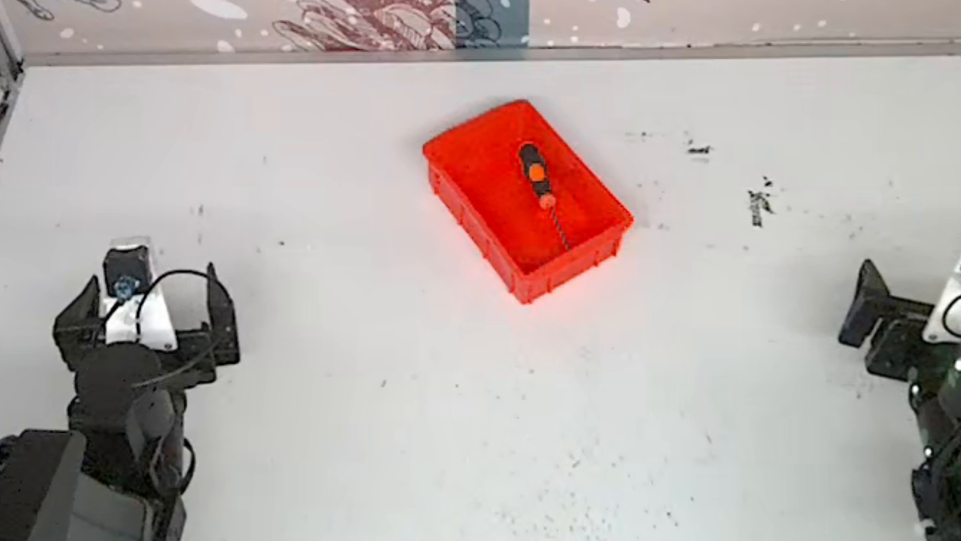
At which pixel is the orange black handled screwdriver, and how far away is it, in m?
(534, 164), 1.098 m
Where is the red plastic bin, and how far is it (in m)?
(478, 174), 1.088 m
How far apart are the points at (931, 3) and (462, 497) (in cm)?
79.1
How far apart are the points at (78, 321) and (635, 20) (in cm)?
72.4
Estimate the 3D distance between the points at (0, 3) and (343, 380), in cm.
62.3
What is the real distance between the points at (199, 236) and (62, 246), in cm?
13.8
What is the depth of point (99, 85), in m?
1.252
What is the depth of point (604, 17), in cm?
124.4
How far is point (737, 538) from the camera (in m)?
0.873
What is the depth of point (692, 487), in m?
0.904
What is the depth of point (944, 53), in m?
1.254
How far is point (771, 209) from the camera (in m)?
1.096
